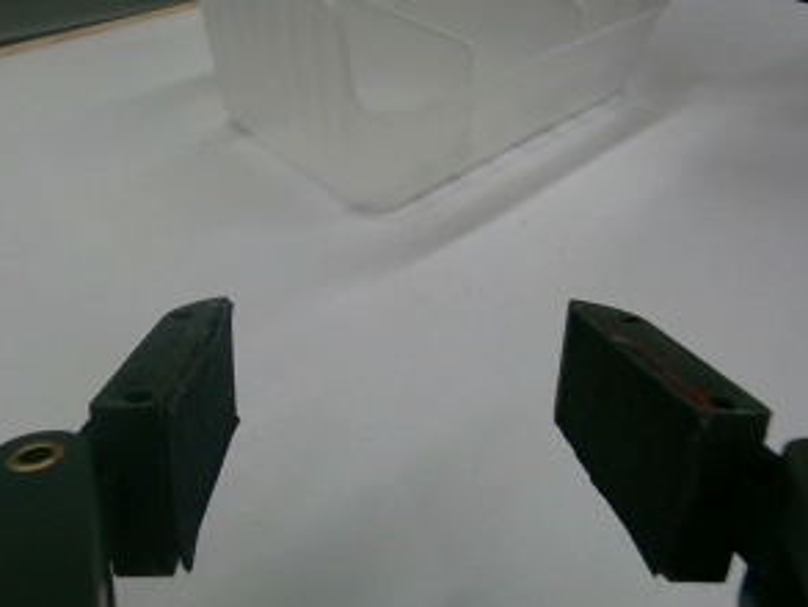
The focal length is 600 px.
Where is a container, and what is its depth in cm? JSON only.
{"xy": [392, 78], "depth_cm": 28.6}
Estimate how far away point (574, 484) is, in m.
0.177
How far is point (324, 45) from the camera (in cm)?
21.7
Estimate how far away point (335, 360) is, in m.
0.210
